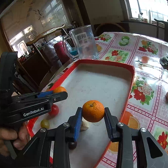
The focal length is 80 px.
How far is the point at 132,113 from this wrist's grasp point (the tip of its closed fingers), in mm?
87

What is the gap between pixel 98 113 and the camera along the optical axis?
0.331 feet

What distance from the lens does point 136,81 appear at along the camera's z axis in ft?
0.605

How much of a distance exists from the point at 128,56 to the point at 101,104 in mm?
255

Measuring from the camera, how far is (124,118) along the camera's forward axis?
13.5cm

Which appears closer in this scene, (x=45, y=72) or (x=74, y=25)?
(x=45, y=72)

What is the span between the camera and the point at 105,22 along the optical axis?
122.8 cm

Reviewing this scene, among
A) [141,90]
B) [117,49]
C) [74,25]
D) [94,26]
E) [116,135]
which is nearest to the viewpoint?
[116,135]

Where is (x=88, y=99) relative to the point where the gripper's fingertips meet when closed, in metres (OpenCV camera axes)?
(-0.003, -0.006, 0.071)

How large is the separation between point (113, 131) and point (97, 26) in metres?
1.919

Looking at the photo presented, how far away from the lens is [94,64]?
0.882 ft

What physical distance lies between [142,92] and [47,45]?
2.352ft

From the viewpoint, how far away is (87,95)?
0.206 metres

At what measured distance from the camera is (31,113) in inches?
3.32

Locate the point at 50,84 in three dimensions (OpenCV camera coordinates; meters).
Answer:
(-0.137, 0.002, 0.303)

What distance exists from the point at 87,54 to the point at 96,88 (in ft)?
0.477

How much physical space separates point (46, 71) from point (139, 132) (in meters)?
1.220

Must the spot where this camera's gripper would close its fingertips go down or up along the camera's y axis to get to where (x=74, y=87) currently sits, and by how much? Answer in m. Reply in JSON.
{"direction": "up", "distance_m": 0.035}

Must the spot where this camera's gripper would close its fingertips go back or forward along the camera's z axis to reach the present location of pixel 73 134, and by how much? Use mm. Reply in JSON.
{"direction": "back", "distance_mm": 64}

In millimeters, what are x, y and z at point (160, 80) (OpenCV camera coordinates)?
(224, -15, 152)

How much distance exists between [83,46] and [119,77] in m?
0.167

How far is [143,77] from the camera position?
0.604 feet

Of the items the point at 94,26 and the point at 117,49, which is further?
the point at 94,26

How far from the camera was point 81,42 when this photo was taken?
0.837ft

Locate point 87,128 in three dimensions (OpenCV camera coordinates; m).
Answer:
(0.006, 0.090, 0.145)

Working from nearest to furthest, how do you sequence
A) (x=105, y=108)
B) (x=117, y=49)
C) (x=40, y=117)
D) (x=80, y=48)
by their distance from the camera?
(x=105, y=108) → (x=40, y=117) → (x=80, y=48) → (x=117, y=49)

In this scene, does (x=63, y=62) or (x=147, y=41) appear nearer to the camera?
(x=147, y=41)
